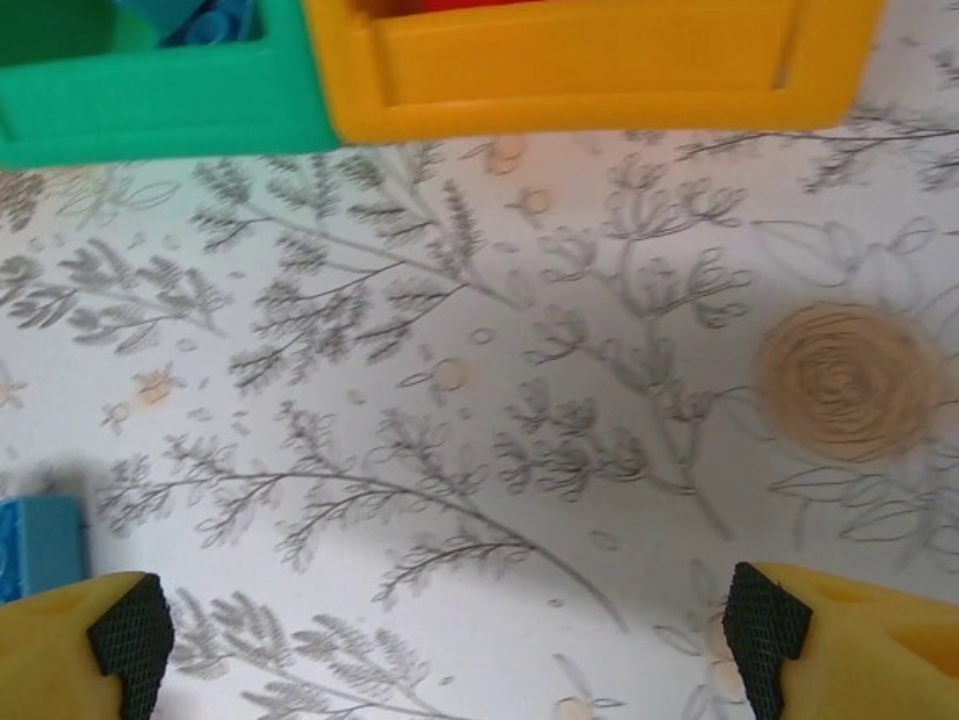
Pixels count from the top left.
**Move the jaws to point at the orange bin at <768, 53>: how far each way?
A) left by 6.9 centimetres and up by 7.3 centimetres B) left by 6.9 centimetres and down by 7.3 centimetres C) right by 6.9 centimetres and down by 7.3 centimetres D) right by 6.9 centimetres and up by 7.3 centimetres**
D

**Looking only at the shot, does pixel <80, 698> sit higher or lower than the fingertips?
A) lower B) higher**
A

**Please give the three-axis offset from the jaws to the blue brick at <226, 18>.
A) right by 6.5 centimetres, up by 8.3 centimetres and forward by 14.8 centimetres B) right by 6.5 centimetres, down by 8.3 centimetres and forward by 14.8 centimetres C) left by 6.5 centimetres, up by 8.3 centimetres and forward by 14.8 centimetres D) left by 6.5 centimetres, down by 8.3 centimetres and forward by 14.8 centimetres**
C

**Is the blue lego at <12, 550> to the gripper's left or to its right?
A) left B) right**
A

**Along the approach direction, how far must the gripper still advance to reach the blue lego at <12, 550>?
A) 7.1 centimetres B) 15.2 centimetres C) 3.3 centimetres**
A

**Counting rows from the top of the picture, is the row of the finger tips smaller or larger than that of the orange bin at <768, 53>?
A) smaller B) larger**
B

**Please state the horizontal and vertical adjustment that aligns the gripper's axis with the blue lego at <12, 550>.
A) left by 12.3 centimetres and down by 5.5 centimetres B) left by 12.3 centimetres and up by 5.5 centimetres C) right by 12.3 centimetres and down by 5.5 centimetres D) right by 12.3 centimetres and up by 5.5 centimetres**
A

